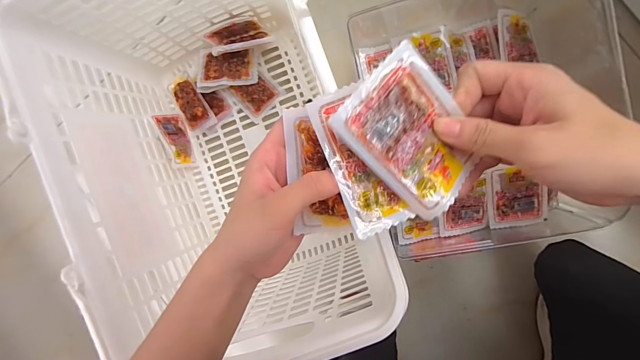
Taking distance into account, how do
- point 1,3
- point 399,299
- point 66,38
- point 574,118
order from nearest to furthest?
point 574,118, point 399,299, point 1,3, point 66,38

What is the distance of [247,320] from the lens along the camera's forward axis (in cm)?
39.3

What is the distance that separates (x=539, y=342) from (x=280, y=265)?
1.462ft

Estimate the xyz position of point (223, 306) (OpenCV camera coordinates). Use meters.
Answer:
(-0.068, 0.090, 0.235)

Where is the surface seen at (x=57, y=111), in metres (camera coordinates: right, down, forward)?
(-0.288, -0.075, 0.364)

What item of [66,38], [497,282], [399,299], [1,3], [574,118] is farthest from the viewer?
[497,282]

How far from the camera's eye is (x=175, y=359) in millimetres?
230

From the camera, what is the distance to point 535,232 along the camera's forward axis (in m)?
0.424

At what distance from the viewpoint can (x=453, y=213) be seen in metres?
0.429

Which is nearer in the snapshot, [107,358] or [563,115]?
[563,115]

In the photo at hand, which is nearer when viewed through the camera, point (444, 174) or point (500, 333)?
point (444, 174)

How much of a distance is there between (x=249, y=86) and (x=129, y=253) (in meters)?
0.279

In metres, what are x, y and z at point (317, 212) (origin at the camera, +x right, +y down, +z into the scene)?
(-0.002, 0.023, 0.236)

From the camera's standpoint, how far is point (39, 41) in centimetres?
36.1

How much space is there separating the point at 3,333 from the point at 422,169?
0.822 m

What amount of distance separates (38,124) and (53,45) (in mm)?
101

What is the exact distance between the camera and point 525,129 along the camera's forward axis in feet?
0.602

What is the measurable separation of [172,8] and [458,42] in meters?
0.362

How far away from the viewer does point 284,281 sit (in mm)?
460

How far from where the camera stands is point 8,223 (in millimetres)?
625

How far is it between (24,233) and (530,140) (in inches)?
33.03

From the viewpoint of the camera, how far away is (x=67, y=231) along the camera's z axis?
0.336 meters

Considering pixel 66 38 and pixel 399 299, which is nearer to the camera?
pixel 399 299
